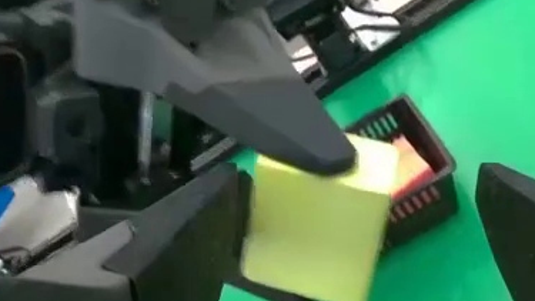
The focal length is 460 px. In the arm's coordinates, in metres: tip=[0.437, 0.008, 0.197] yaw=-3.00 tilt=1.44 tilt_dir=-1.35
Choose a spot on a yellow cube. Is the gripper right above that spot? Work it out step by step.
Yellow cube: pixel (318, 217)
Spot straight below the gripper: (359, 182)
Error right in the image ≈ -0.008 m
Error up in the image ≈ -0.013 m
Image right, in the arm's axes = (cos(yaw), sin(yaw)) = (cos(-3.00), sin(-3.00)) = (-0.990, -0.141)
Image up, in the arm's axes = (-sin(yaw), cos(yaw)) = (0.141, -0.990)
Move = error right * image right + error up * image up = -0.008 * (-0.990, -0.141) + (-0.013) * (0.141, -0.990) = (0.006, 0.014) m
New position = tip + move = (0.437, 0.008) + (0.006, 0.014) = (0.443, 0.022) m
Length of the move = sqrt(0.006^2 + 0.014^2) = 0.015 m
Lined up (within 0.02 m)? 0.015 < 0.02, so yes
